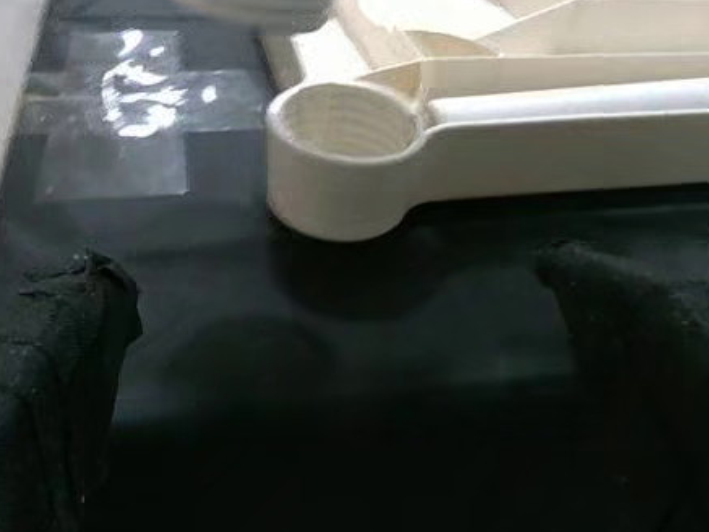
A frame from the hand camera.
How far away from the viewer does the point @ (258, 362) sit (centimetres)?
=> 20.6cm
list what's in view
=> Off-white parts including one with a round hollow end, a glossy black surface, clear tape-like patches on it, and two dark gripper fingers.
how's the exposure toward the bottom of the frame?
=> It's very dark down there, with almost no detail visible.
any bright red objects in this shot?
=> No, nothing bright red is visible.
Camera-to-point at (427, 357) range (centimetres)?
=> 21.5cm
